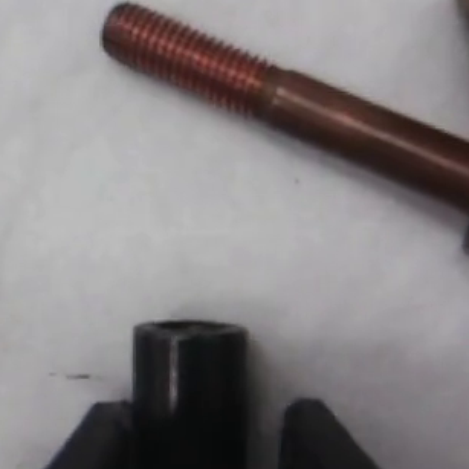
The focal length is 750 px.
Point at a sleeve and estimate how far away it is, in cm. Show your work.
Location: (193, 446)
Opposite edges: (135, 443), (248, 443)
Apparent size = 248 - 135 = 113 px
Real size: about 1.6 cm
Distance from the camera = focal length * real size / apparent size = 750 * 1.6 / 113 = 10.6 cm
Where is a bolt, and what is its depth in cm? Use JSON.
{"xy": [356, 133], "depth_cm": 10.8}
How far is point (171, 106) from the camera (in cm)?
12.1
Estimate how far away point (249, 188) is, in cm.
12.1
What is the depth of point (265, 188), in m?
0.121
